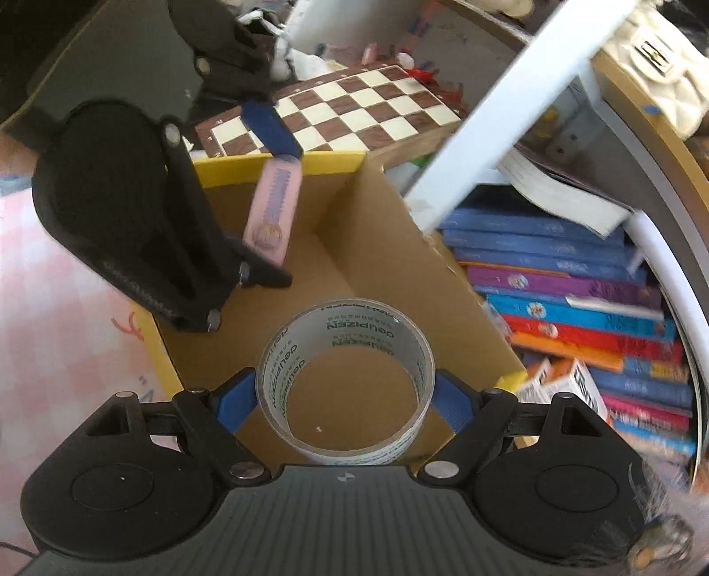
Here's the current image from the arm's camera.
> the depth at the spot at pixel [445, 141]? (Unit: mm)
~346 mm
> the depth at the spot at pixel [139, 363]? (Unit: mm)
~212 mm
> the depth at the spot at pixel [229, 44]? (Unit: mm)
~115 mm
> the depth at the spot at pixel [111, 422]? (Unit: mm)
~66 mm
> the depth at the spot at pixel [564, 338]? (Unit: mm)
~305 mm
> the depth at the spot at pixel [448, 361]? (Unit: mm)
~288 mm
